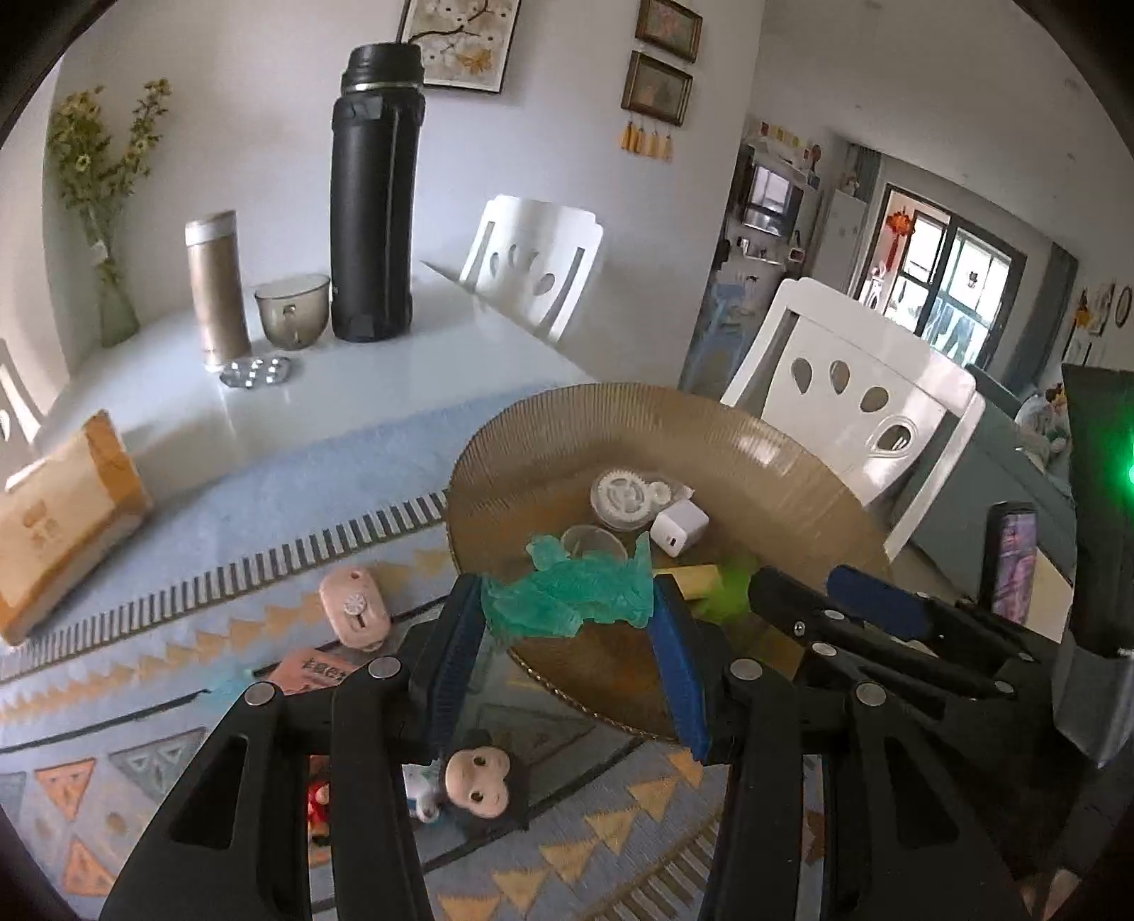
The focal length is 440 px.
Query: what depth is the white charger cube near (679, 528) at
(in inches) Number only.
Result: 11.0
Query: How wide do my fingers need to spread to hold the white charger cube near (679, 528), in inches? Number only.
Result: 1.5
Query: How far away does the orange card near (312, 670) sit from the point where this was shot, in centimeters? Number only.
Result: 16.9
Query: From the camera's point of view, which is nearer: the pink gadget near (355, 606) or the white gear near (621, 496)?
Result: pink gadget
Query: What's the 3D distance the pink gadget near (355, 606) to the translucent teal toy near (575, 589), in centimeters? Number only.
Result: 16.5
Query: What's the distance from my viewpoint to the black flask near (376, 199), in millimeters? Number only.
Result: 377
